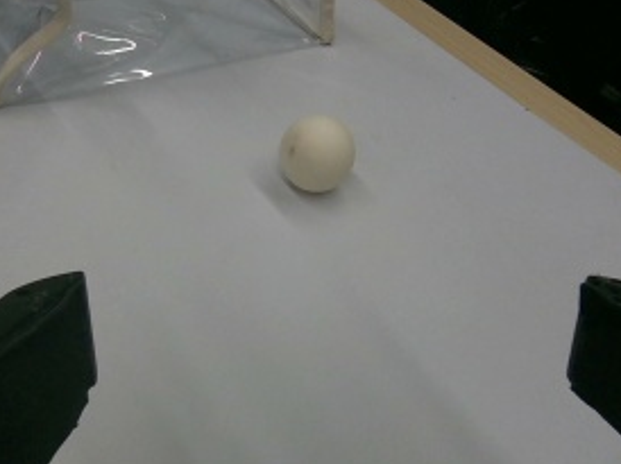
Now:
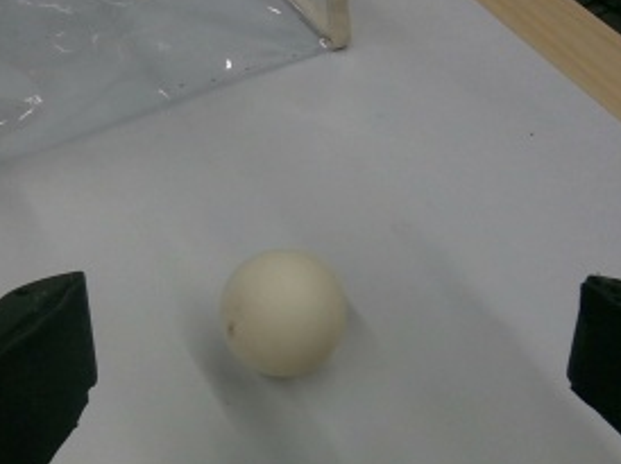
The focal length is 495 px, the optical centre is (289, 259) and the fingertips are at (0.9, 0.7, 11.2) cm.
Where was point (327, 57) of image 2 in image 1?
[319, 48]
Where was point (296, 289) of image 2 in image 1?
[329, 130]
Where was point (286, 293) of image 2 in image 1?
[324, 131]
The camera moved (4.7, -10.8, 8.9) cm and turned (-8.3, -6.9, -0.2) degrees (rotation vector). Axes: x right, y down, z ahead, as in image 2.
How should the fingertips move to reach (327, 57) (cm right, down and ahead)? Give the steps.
Match in image 1: (319, 48)
Lens distortion: small
Without the rotation = (319, 48) rotated by (8.3, 6.9, 0.2) degrees = (385, -47)
Disparity in y = -47 - 57 = -104 px
Pixels from centre = -47 - 259 = -306 px
Depth = (focal length * move down - pixels from centre * move ahead) / disparity = (495 * (-10.8) - (-306) * 8.9) / (-104) = (-5346 - (-2723.4)) / (-104) = -2622.6 / (-104) = 25.2 cm
Right of the camera = (x - centre x) * depth / focal length = (327 - 289) * 25.2 / 495 = 1.9 cm
Down from the camera = (y - centre y) * depth / focal length = (57 - 259) * 25.2 / 495 = -10.3 cm
From the fingertips = (right, down, depth) - fingertips = (1.9, -10.3, 25.2) - (0.9, 0.7, 11.2) = (1.0, -11.0, 14.0) cm
Would the fingertips close on that exact spot? no
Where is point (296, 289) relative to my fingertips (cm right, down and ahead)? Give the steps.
Match in image 1: (329, 130)
Lens distortion: small
Without the rotation = (329, 130) rotated by (8.3, 6.9, 0.2) degrees = (394, 47)
Disparity in y = 47 - 289 = -242 px
Pixels from centre = 47 - 259 = -212 px
Depth = (focal length * move down - pixels from centre * move ahead) / disparity = (495 * (-10.8) - (-212) * 8.9) / (-242) = (-5346 - (-1886.8)) / (-242) = -3459.2 / (-242) = 14.3 cm
Right of the camera = (x - centre x) * depth / focal length = (296 - 289) * 14.3 / 495 = 0.2 cm
Down from the camera = (y - centre y) * depth / focal length = (289 - 259) * 14.3 / 495 = 0.9 cm
From the fingertips = (right, down, depth) - fingertips = (0.2, 0.9, 14.3) - (0.9, 0.7, 11.2) = (-0.7, 0.2, 3.1) cm
Would the fingertips close on that exact spot? no
